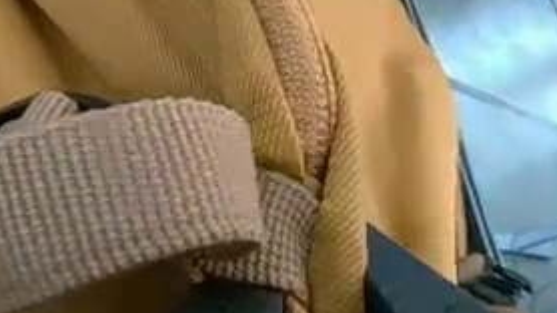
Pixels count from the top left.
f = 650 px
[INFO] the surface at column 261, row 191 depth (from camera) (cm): 8.9
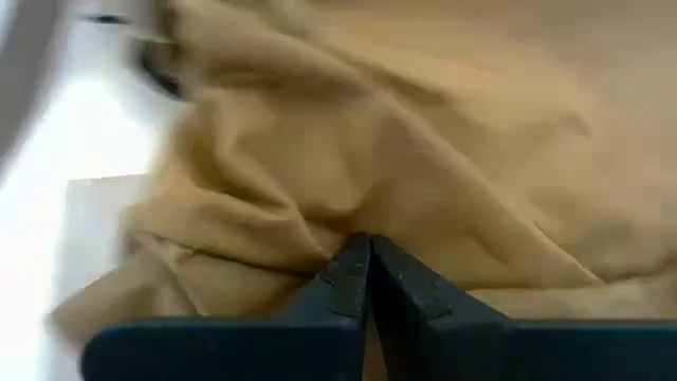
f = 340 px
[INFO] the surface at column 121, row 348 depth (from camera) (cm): 3.4
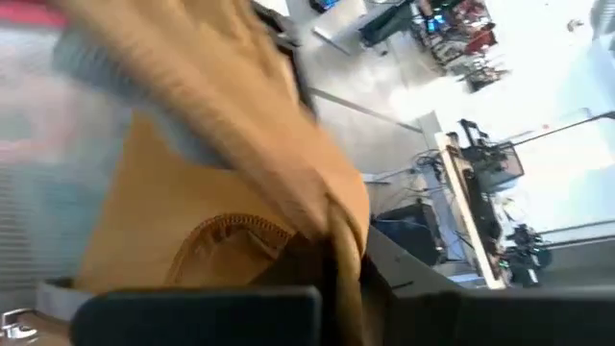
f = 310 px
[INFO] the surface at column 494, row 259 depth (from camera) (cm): 228.0
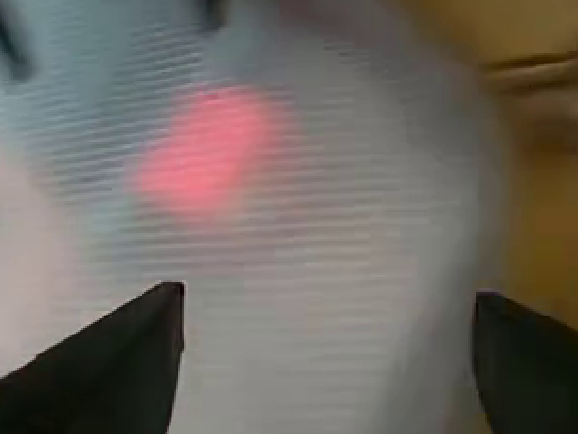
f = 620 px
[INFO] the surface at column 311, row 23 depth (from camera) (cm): 18.9
